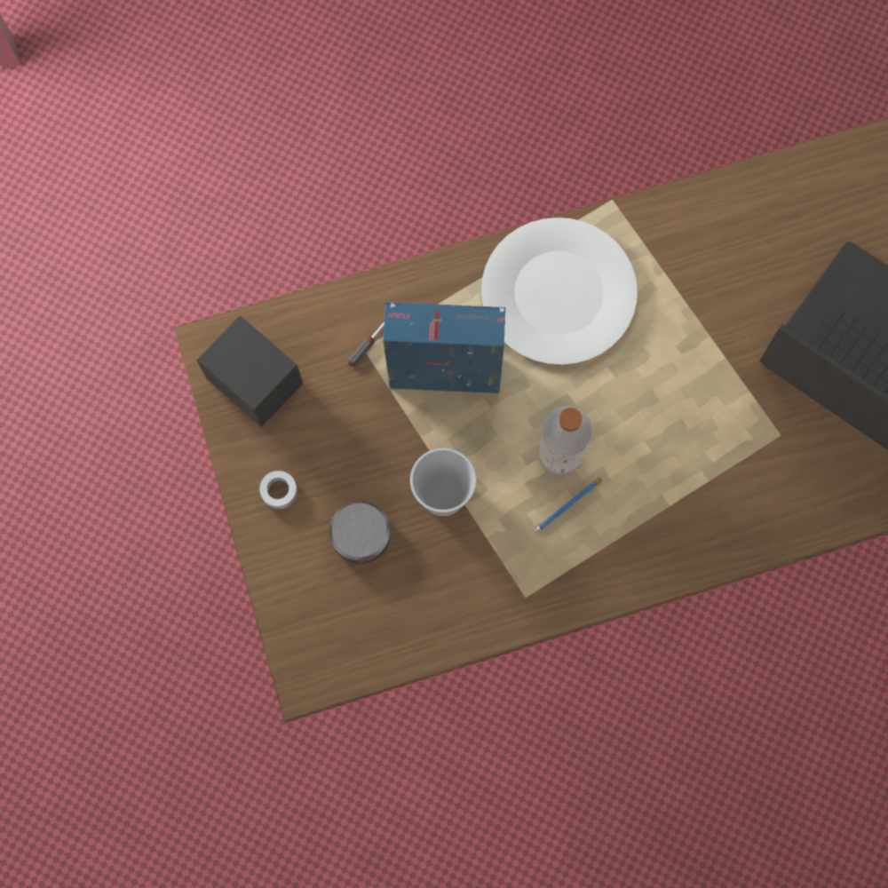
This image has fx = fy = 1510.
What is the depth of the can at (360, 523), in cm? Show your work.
True size ~ 8.8 cm
Edge pixels: (360, 501), (360, 563)
Size in the image = 563 - 501 = 62 px
Distance = focal length * true size / size in the image = 1510 * 8.8 / 62 = 214.3 cm
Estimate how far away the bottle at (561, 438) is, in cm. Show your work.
True size ~ 6.3 cm
Edge pixels: (542, 432), (586, 447)
Size in the image = sqrt((586 - 542)**2 + (447 - 432)**2) = 46 px
Distance = focal length * true size / size in the image = 1510 * 6.3 / 46 = 206.8 cm
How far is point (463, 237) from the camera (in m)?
2.985
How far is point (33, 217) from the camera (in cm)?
300.1
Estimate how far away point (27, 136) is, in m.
3.046
